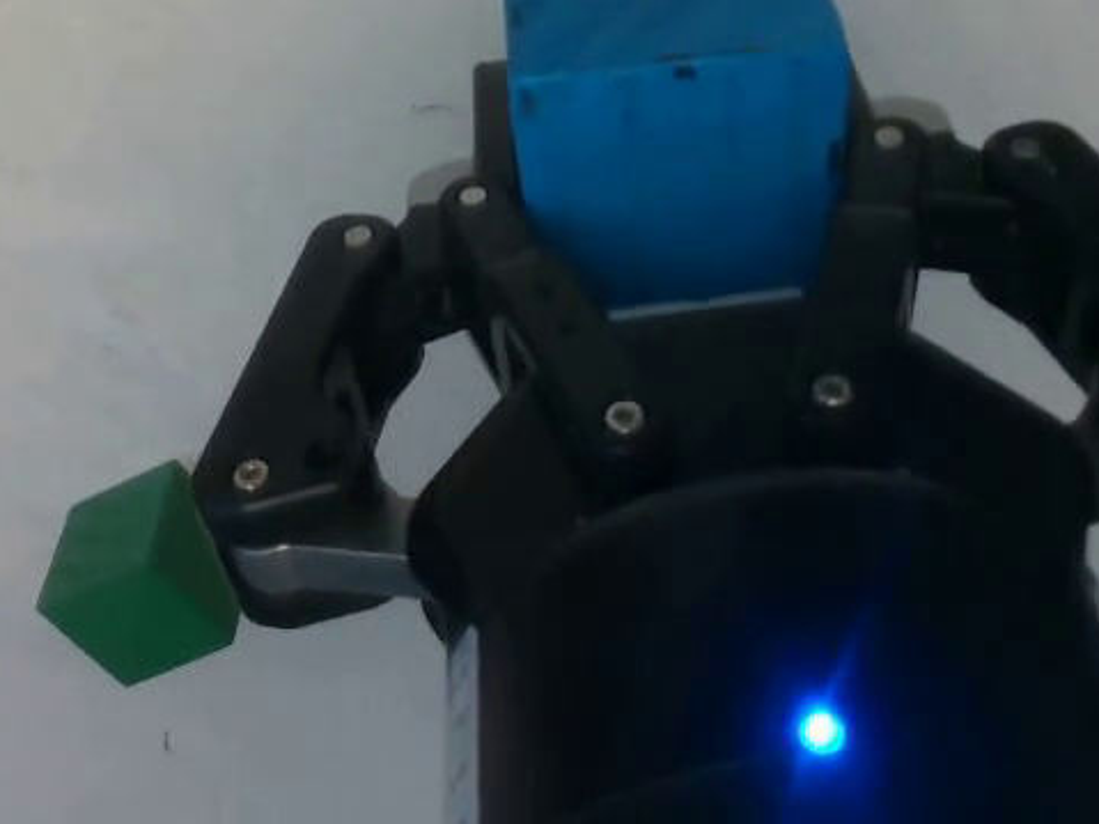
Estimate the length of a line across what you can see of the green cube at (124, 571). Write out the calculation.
Physical size ≈ 6.8 cm
Opposite edges: (95, 496), (163, 671)
Apparent size = √((163 − 95)² + (671 − 496)²) = 188 px
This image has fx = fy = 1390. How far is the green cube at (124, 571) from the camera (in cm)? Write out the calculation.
Distance = focal length × physical size ÷ apparent size = 1390 × 6.8 ÷ 188 = 50.3 cm
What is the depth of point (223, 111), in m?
0.42
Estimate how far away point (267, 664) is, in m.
0.57
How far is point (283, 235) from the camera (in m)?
0.45
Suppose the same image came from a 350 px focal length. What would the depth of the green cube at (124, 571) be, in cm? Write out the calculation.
Distance = focal length × physical size ÷ apparent size = 350 × 6.8 ÷ 188 = 12.7 cm
